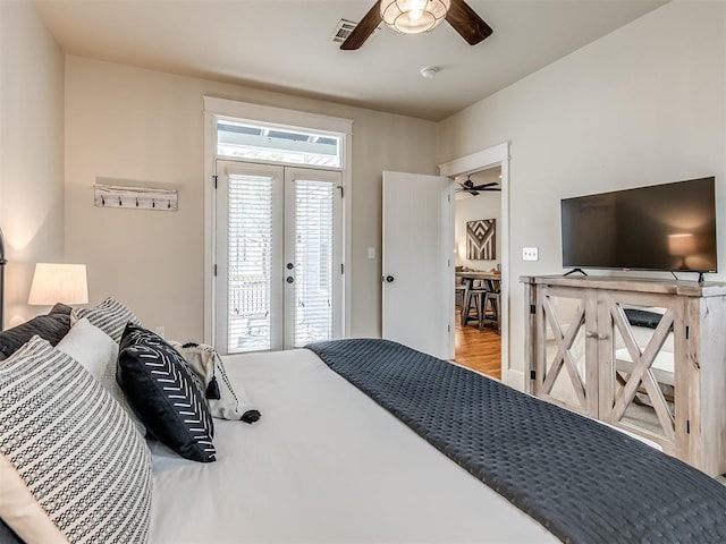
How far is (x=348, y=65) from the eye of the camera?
3256mm

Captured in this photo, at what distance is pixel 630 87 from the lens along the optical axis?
2.71 metres

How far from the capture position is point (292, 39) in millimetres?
2883

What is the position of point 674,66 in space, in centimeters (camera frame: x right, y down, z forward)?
(189, -125, 247)

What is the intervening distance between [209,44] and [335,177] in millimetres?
1565

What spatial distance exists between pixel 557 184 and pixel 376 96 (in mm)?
1851

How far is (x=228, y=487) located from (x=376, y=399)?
0.65 metres

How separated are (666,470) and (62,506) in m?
1.26

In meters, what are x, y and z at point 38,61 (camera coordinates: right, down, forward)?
(-2.06, -1.33, 2.58)

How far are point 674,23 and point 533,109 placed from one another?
1078 mm

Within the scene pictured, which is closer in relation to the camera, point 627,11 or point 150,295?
point 627,11

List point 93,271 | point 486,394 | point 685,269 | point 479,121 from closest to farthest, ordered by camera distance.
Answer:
point 486,394, point 685,269, point 93,271, point 479,121

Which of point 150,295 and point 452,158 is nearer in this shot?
point 150,295

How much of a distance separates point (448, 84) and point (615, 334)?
250 cm

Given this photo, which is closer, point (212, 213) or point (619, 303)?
point (619, 303)

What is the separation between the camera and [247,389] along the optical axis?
5.50 ft

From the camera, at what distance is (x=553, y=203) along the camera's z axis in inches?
129

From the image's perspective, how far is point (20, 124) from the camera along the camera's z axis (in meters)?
2.29

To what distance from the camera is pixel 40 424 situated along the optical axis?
67cm

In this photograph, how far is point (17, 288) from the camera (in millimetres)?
2266

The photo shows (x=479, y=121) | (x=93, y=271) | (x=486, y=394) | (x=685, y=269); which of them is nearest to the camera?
(x=486, y=394)

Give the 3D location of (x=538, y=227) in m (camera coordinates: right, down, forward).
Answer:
(1.47, -0.37, 3.40)

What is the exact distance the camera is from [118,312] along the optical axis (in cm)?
166
